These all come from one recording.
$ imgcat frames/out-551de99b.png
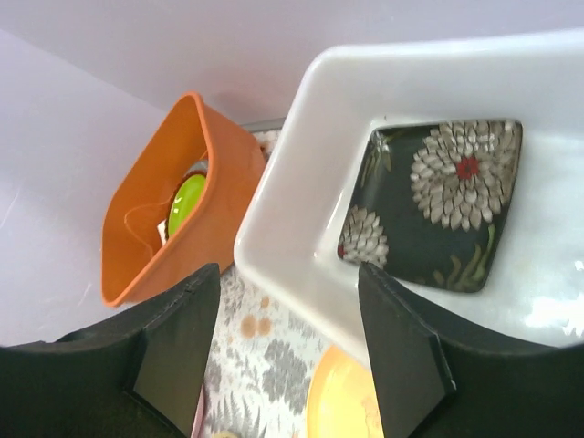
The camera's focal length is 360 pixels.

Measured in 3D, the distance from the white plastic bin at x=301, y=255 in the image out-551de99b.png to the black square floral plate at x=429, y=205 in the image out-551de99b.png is 19.2 centimetres.
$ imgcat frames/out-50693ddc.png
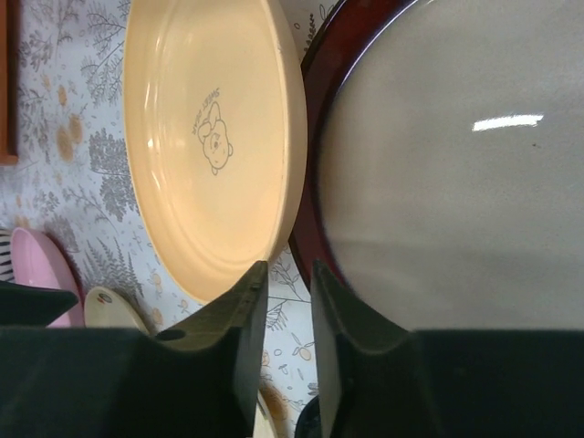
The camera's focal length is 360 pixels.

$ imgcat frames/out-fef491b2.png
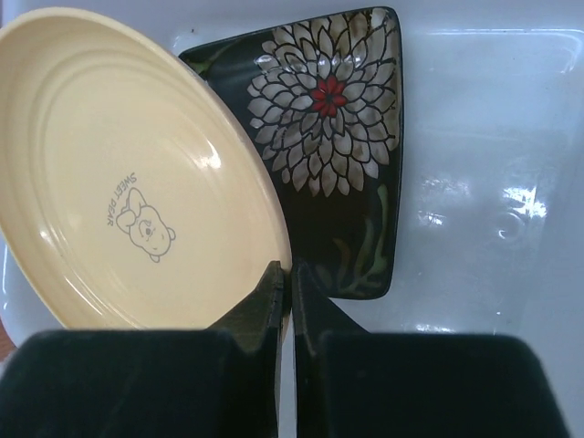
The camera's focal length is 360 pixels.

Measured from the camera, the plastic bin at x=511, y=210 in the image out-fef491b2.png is 21.9 centimetres away.
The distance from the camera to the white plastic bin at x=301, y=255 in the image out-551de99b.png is 52.4 centimetres.
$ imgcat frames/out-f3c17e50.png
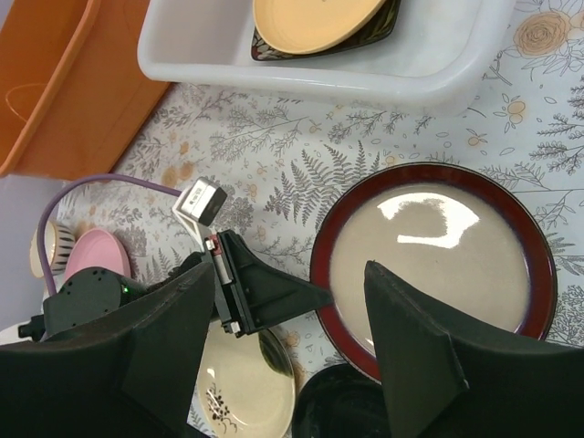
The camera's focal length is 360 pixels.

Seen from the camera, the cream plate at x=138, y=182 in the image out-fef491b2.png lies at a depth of 18.0 centimetres.
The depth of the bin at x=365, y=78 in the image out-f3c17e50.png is 25.5 centimetres.
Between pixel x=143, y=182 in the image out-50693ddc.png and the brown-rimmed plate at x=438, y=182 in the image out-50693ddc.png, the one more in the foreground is the brown-rimmed plate at x=438, y=182 in the image out-50693ddc.png.
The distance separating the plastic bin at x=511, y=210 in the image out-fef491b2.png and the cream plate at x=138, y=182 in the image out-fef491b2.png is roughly 21.6 centimetres.
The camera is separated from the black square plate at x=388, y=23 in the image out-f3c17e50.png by 35.2 centimetres.
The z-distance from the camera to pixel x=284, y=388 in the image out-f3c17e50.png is 39.6 centimetres.
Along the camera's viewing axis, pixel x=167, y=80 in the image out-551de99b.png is 71.0 centimetres out.
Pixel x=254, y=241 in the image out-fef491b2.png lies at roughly 15.8 centimetres from the camera.
